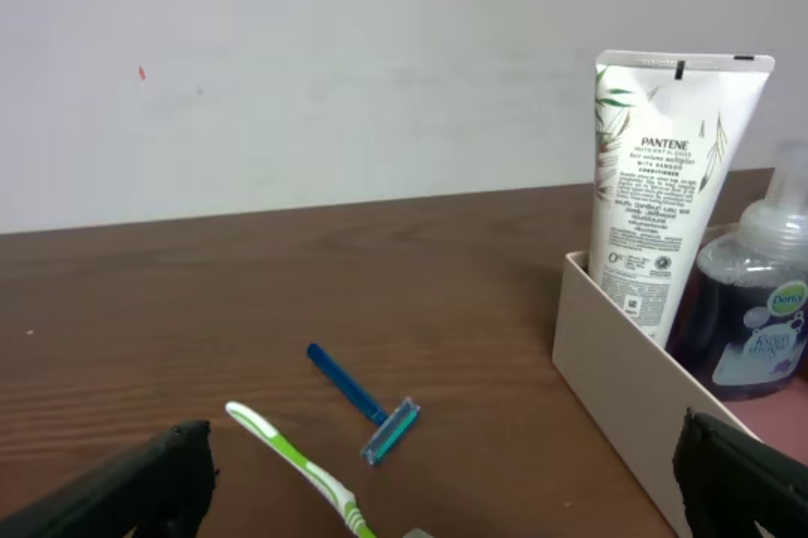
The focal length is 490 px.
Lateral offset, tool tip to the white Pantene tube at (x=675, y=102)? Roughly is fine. 5 in to the right
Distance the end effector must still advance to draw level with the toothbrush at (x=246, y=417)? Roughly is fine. 6 in
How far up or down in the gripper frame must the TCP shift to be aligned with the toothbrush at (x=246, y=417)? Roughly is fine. 6 in down
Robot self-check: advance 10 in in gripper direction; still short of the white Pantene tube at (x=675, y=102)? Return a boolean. False
